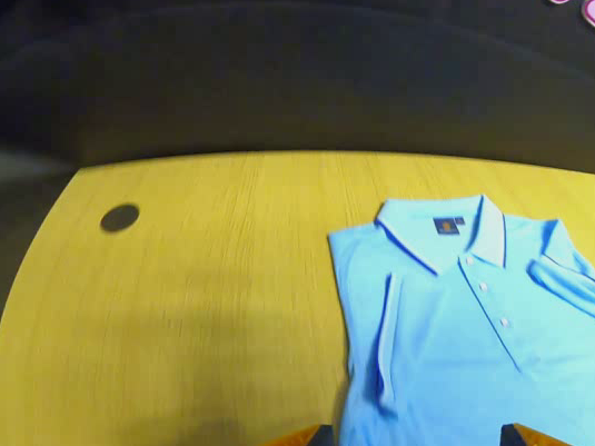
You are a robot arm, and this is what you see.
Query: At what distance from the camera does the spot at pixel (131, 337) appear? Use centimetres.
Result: Roughly 29.3 centimetres.
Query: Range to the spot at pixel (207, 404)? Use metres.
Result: Roughly 0.242 metres.
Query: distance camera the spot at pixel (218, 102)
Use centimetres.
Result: Roughly 41.8 centimetres.
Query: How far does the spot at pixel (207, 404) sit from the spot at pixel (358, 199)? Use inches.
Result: Roughly 12.6 inches.
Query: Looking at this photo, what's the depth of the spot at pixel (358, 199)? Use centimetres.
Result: Roughly 45.1 centimetres.
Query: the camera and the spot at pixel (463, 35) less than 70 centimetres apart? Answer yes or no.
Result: Yes.
